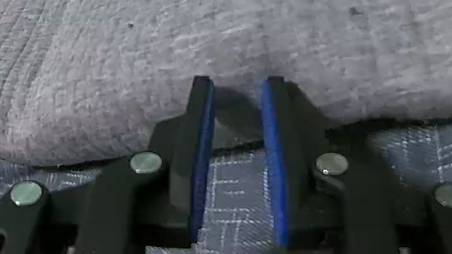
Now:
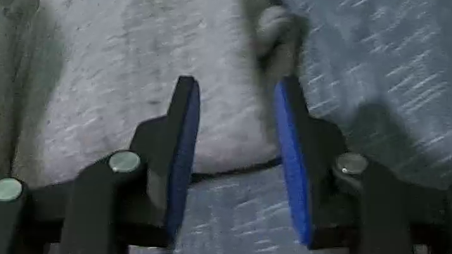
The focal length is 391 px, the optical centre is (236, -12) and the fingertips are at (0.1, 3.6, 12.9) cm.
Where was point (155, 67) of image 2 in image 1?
out of view
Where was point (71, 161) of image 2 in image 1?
[184, 88]
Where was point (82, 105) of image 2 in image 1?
[216, 3]
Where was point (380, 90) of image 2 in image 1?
out of view
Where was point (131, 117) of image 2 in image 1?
[321, 28]
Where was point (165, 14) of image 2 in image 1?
out of view
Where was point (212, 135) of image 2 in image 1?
out of view
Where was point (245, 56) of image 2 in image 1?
out of view
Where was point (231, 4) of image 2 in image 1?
out of view
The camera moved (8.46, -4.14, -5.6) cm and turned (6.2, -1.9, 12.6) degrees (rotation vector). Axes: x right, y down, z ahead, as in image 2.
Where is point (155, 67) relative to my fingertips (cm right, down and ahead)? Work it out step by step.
Same point in image 1: out of view, so can't triangulate
Depth ≈ 19.6 cm
Right of the camera ≈ -4.2 cm
Down from the camera ≈ 4.1 cm
Offset = (right, down, depth) - fingertips = (-4.2, 4.1, 19.6) - (0.1, 3.6, 12.9) = (-4.3, 0.5, 6.7) cm
Between the fingers? no
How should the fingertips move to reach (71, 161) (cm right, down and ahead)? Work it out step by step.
Same point in image 1: (184, 88)
Lens distortion: too large to triangulate
Depth ≈ 18.9 cm
Right of the camera ≈ -9.2 cm
Down from the camera ≈ 9.7 cm
Offset = (right, down, depth) - fingertips = (-9.2, 9.7, 18.9) - (0.1, 3.6, 12.9) = (-9.3, 6.1, 6.0) cm
Between the fingers? no
